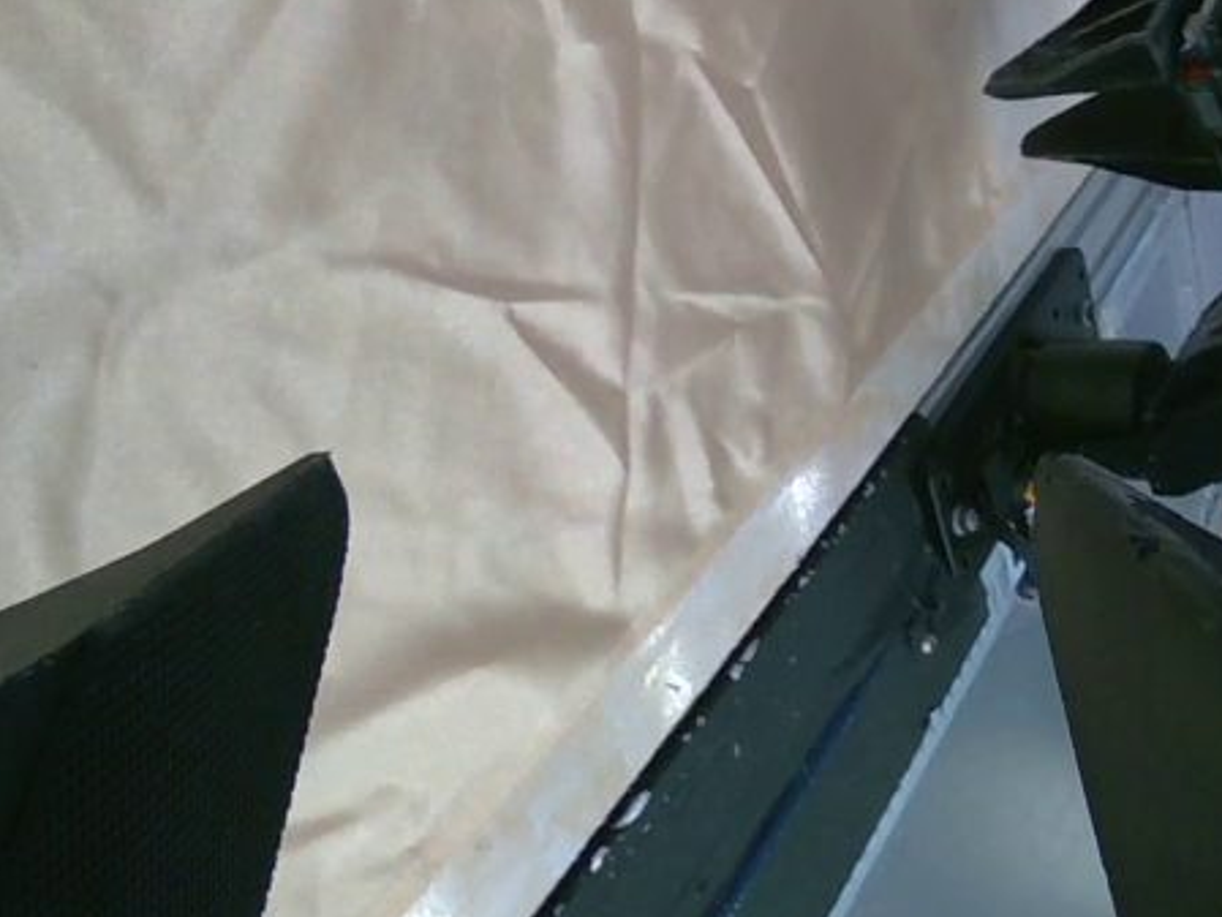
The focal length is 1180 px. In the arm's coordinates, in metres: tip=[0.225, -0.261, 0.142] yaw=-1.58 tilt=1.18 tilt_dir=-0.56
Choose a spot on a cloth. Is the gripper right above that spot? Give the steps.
Cloth: pixel (216, 77)
Going straight down, the gripper lands at: (168, 451)
Gap right in the image: about 0.006 m
Gap up in the image: about 0.075 m
Image right, in the arm's axes = (cos(yaw), sin(yaw)) = (cos(-1.58), sin(-1.58)) = (-0.009, -1.000)
Image up, in the arm's axes = (-sin(yaw), cos(yaw)) = (1.000, -0.009)
Move = gap right * image right + gap up * image up = 0.006 * (-0.009, -1.000) + 0.075 * (1.000, -0.009) = (0.075, -0.007) m
Goal = tip + move = (0.225, -0.261) + (0.075, -0.007) = (0.300, -0.268) m
Length of the move = sqrt(0.075^2 + (-0.007)^2) = 0.075 m
Lined up (within 0.02 m)? 0.075 >= 0.02, so no
